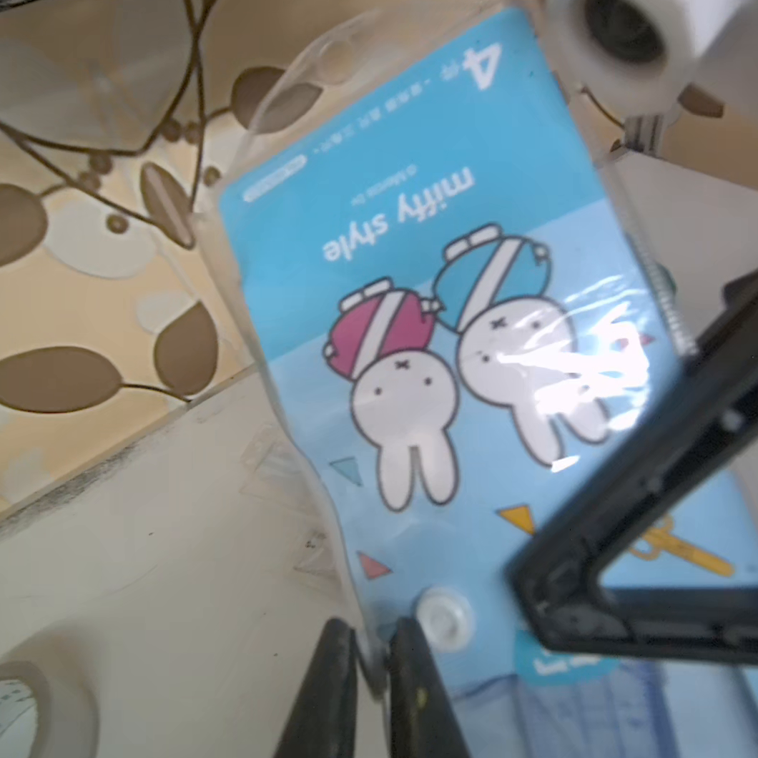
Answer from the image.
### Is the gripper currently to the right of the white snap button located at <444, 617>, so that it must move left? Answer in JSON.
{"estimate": false}

